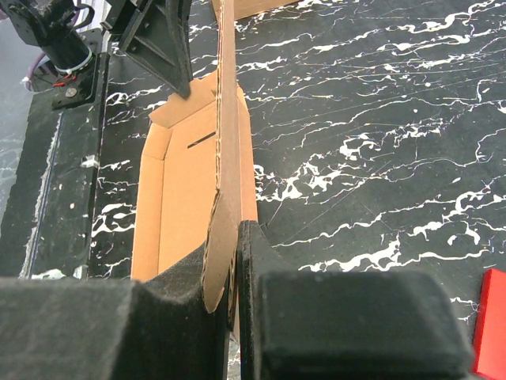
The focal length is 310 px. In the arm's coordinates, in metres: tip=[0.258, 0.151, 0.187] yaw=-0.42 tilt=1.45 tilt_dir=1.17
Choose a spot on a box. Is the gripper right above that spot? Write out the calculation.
Box: pixel (195, 195)
Spot straight below the gripper: (270, 307)
Error right in the picture ≈ -0.073 m
Error up in the picture ≈ 0.111 m
Picture right, in the arm's axes = (cos(yaw), sin(yaw)) = (cos(-0.42), sin(-0.42)) = (0.913, -0.408)
Picture up, in the arm's axes = (-sin(yaw), cos(yaw)) = (0.408, 0.913)
Move = error right * picture right + error up * picture up = -0.073 * (0.913, -0.408) + 0.111 * (0.408, 0.913) = (-0.021, 0.131) m
New position = tip + move = (0.258, 0.151) + (-0.021, 0.131) = (0.237, 0.282) m
Distance to move = sqrt((-0.021)^2 + 0.131^2) = 0.133 m
Lined up (within 0.02 m)? 0.133 >= 0.02, so no
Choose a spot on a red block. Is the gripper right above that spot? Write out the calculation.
Red block: pixel (491, 322)
Spot straight below the gripper: (270, 307)
Error right in the picture ≈ 0.177 m
Error up in the picture ≈ -0.024 m
Picture right, in the arm's axes = (cos(yaw), sin(yaw)) = (cos(-0.42), sin(-0.42)) = (0.913, -0.408)
Picture up, in the arm's axes = (-sin(yaw), cos(yaw)) = (0.408, 0.913)
Move = error right * picture right + error up * picture up = 0.177 * (0.913, -0.408) + (-0.024) * (0.408, 0.913) = (0.152, -0.094) m
New position = tip + move = (0.258, 0.151) + (0.152, -0.094) = (0.410, 0.057) m
Distance to move = sqrt(0.152^2 + (-0.094)^2) = 0.179 m
Lined up (within 0.02 m)? 0.179 >= 0.02, so no
